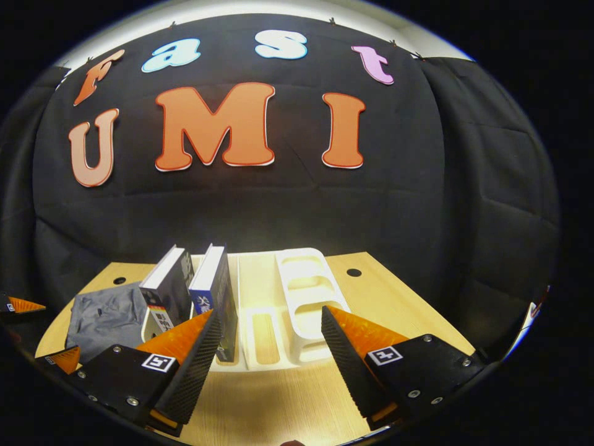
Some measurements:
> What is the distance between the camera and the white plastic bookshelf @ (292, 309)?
Depth: 29 centimetres.
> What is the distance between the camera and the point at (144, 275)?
Depth: 54 centimetres.
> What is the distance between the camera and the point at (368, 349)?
Depth: 8 centimetres.
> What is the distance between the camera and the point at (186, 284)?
Depth: 30 centimetres.
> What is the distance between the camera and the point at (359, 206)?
Depth: 69 centimetres.
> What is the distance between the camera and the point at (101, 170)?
Depth: 40 centimetres.
